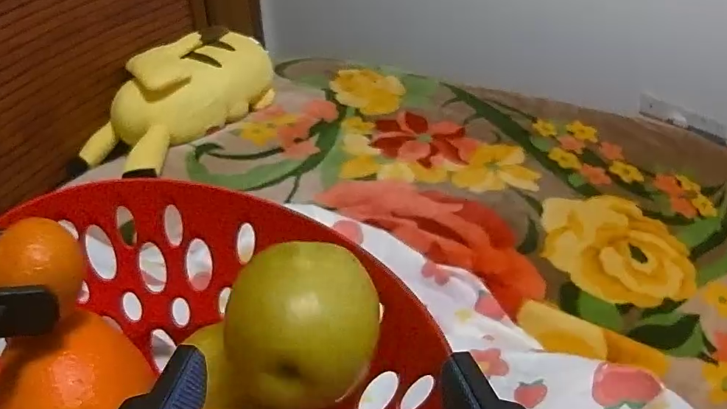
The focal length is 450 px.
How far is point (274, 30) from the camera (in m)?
2.11
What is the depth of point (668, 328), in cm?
52.2
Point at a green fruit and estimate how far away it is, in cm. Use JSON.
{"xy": [301, 324], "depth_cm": 13.7}
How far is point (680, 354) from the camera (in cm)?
48.5
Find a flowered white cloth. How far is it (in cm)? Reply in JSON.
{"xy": [570, 381], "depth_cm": 37.5}
